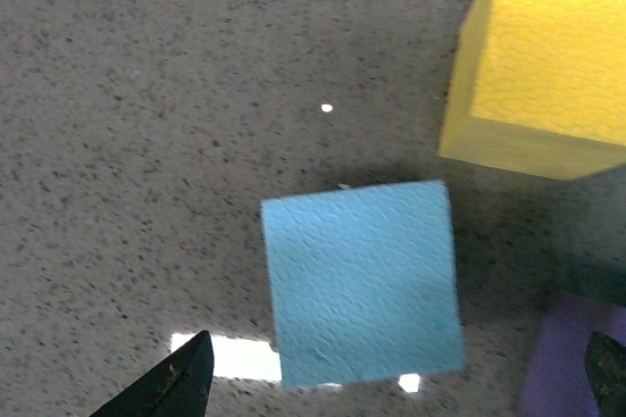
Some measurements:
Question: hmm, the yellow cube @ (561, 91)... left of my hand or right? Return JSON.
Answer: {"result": "right"}

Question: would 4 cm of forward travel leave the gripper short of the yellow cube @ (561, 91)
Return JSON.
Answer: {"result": true}

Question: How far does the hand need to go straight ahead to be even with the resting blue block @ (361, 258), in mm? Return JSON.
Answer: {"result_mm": 34}

